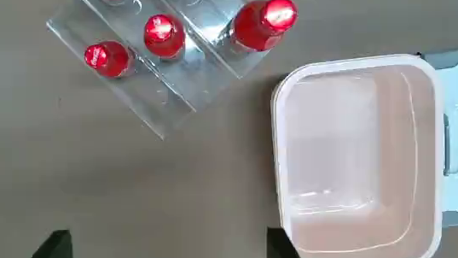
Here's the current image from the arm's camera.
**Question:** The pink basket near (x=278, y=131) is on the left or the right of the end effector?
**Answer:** Looks like right.

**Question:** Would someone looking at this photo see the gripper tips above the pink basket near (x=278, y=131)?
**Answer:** No.

